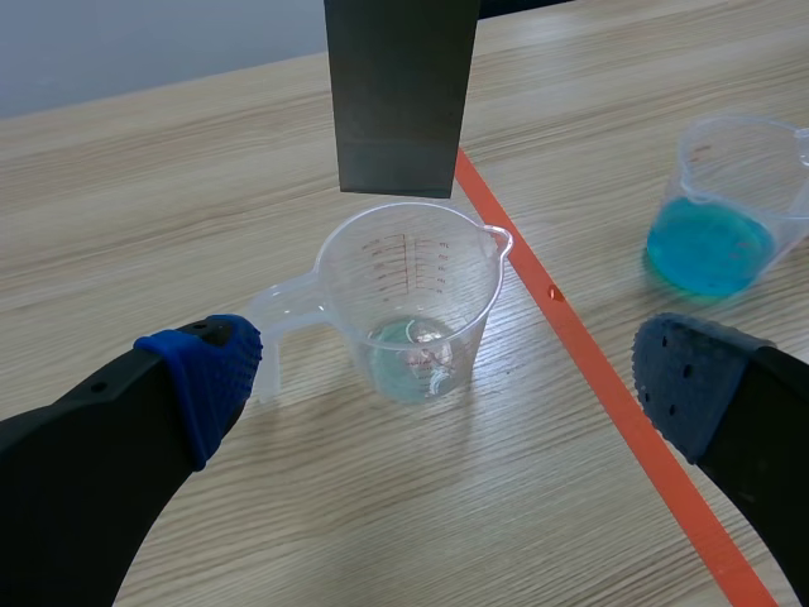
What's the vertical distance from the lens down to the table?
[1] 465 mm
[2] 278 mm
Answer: [2] 278 mm
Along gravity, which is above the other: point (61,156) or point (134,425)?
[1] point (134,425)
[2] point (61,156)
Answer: [1] point (134,425)
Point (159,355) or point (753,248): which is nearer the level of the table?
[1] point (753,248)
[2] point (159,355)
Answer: [1] point (753,248)
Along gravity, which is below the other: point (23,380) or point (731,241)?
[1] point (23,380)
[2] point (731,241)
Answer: [1] point (23,380)
